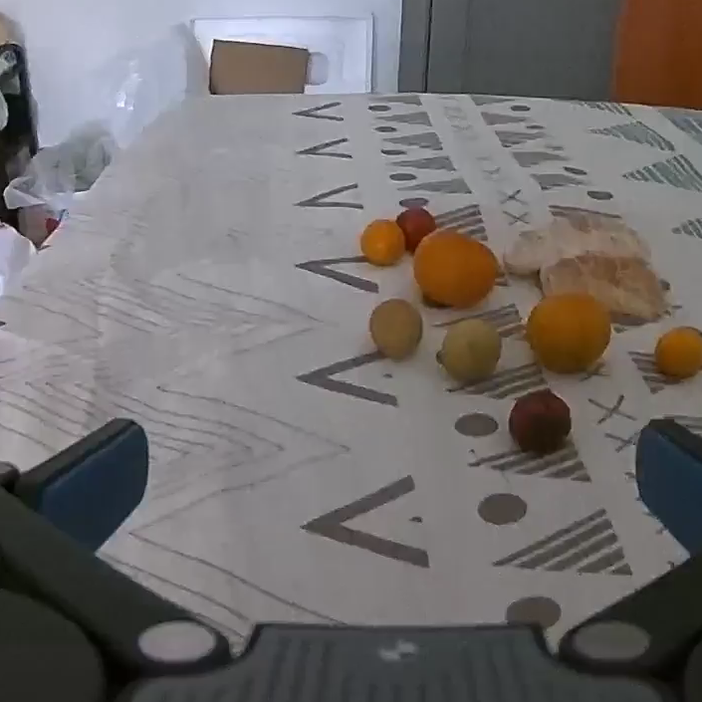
The camera is separated from the brown fruit at <539, 422> by 11.4 inches.
To grasp the brown fruit at <539, 422>, the gripper must open about 1.0 inches.
